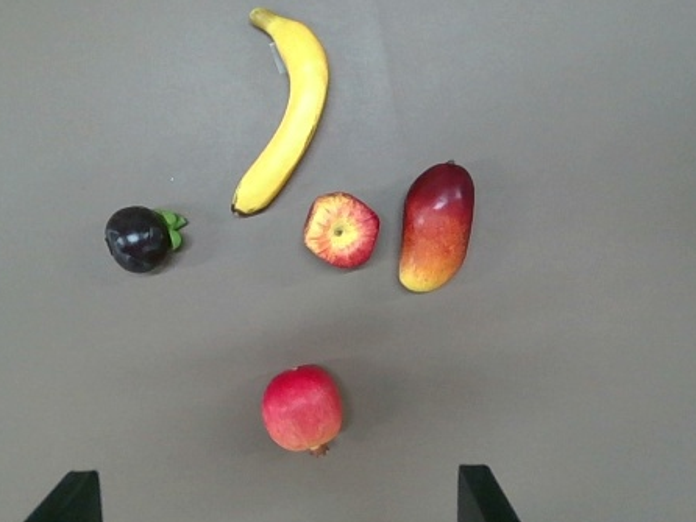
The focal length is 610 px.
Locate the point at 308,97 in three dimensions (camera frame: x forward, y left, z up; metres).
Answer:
(0.545, 0.036, 0.148)

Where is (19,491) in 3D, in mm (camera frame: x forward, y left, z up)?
(622, 347, -244)

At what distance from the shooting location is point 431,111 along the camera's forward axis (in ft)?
1.90

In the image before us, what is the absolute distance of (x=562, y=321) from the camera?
615 millimetres

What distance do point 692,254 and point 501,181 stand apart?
0.670ft

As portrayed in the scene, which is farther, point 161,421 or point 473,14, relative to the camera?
point 161,421

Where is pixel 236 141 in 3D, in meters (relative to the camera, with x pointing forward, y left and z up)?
(0.578, 0.108, 0.116)

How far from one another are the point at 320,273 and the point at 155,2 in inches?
11.89

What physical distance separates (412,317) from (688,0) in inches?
15.59

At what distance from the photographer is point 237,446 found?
62.3 cm

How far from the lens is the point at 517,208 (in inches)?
23.48

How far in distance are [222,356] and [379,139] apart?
267 mm

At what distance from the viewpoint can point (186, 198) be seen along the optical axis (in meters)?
0.58

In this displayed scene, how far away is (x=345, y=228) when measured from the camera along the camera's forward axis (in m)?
0.54

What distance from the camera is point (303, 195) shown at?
588mm

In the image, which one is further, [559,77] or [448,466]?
[448,466]

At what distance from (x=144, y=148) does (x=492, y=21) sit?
35.3 cm

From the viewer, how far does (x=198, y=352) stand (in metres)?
0.61

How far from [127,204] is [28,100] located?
0.14m

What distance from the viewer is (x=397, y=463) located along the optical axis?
0.63 m

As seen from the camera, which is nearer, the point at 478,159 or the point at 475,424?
the point at 478,159
